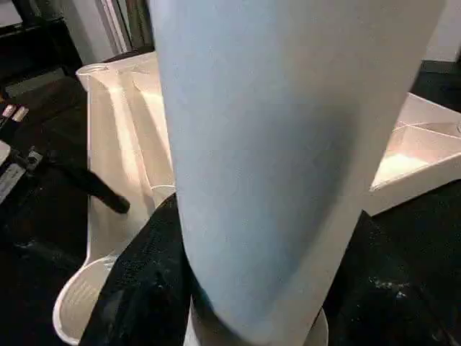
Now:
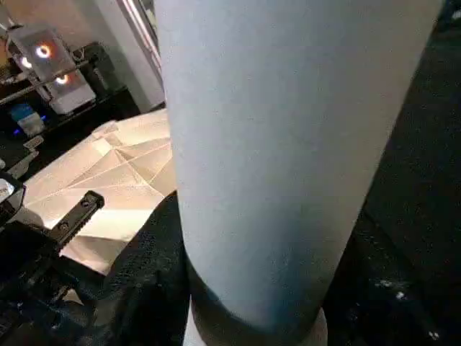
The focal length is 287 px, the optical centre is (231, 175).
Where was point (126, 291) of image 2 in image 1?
on the gripper
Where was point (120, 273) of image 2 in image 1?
on the gripper
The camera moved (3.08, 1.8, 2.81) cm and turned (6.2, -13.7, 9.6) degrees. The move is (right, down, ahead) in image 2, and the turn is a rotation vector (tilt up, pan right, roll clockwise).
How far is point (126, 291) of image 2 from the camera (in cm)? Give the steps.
In image 1: it moves with the camera, so can't triangulate
Depth by eye: about 6.1 cm
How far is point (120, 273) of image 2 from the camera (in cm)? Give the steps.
In image 1: it moves with the camera, so can't triangulate
Depth by eye: about 6.6 cm
